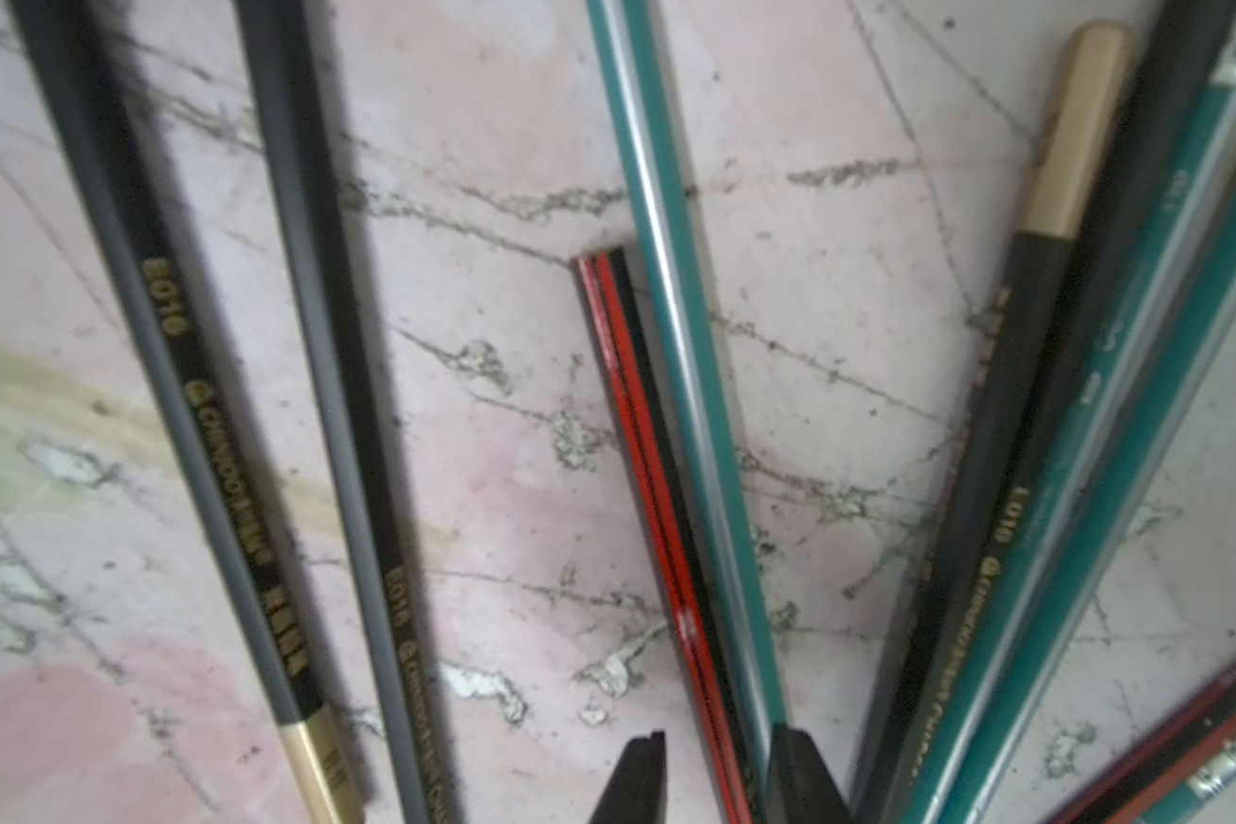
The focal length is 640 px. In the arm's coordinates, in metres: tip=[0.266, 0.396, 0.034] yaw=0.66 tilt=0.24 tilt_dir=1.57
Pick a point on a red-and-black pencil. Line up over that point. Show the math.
Red-and-black pencil: pixel (676, 540)
Where the gripper would land: (705, 713)
Error right in the image ≈ -0.005 m
Error up in the image ≈ 0.031 m
Image right, in the arm's axes = (cos(yaw), sin(yaw)) = (cos(0.66), sin(0.66)) = (0.790, 0.613)
Image up, in the arm's axes = (-sin(yaw), cos(yaw)) = (-0.613, 0.790)
Move = error right × image right + error up × image up = -0.005 × (0.790, 0.613) + 0.031 × (-0.613, 0.790) = (-0.023, 0.021) m
Target = tip + move = (0.266, 0.396) + (-0.023, 0.021) = (0.243, 0.417) m
Length of the move = √((-0.023)² + 0.021²) = 0.031 m
Lined up already (within 0.02 m)? 0.031 ≥ 0.02, so no
